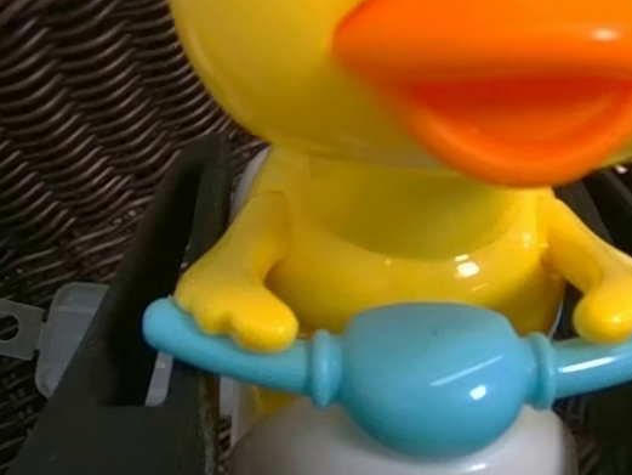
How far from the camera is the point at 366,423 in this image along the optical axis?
0.088 metres

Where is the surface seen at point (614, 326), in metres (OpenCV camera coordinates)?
(0.034, 0.010, 0.090)

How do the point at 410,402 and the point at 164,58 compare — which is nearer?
the point at 410,402

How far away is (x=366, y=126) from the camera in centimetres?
7.4

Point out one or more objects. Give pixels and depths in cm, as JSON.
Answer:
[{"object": "grey translucent case", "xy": [44, 331], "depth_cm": 24.4}, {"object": "duck toy", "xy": [474, 24], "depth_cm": 6.2}]

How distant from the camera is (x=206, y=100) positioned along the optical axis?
263mm

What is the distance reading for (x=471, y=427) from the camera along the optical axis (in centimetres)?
8.6

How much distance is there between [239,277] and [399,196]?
0.86 inches

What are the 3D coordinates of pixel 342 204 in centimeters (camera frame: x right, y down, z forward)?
(0.3, -0.4, 9.9)

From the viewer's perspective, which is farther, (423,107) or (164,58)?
(164,58)

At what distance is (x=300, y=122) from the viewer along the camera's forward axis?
76 mm

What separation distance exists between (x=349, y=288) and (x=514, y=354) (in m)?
0.024

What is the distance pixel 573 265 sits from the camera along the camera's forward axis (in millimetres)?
103

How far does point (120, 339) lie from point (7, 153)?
15.4cm

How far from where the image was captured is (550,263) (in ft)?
0.348

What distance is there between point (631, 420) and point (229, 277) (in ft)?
0.171

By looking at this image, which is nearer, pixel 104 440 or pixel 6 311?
pixel 104 440

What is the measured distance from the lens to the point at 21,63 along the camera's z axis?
0.209 meters
